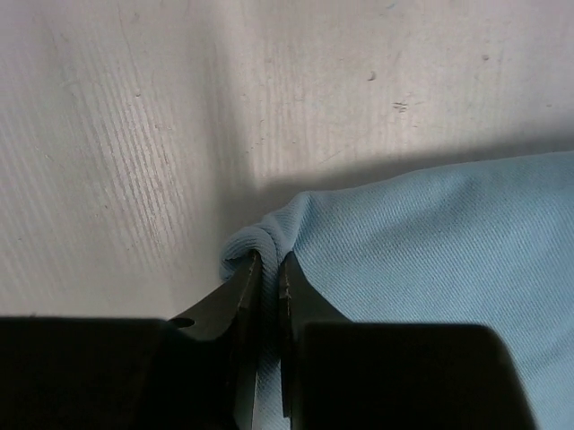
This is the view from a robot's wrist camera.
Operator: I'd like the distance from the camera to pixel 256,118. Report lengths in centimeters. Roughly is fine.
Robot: 15 cm
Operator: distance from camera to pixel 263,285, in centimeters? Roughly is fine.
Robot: 13 cm
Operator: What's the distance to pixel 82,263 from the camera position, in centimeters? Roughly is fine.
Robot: 16 cm
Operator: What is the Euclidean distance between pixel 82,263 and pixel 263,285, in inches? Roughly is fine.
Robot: 4 in
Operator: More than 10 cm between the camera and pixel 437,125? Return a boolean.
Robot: True
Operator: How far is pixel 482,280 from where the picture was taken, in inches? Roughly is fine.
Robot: 6 in
